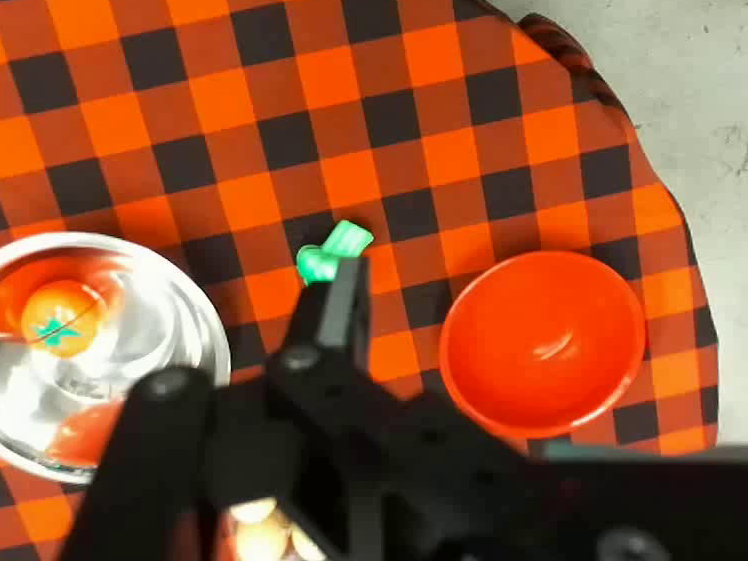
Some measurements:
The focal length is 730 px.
- Given that the red-and-black checked cloth near [177, 84] won't move, must the bowl near [542, 342] go left or right to reach it?
- Left
- In the robot's view, is the bowl near [542, 342] narrower than 0.1 meters? True or false?
- False
- The red-and-black checked cloth near [177, 84] won't move. To reach it, does the bowl near [542, 342] go up or down in the image?
- Up
- Which direction, right or left, would a robot push the red tomato near [80, 442] to get it to the bowl near [542, 342]?
- Right
- On the screen, to get to the red tomato near [80, 442], which vertical direction does the bowl near [542, 342] need to take?
- Down
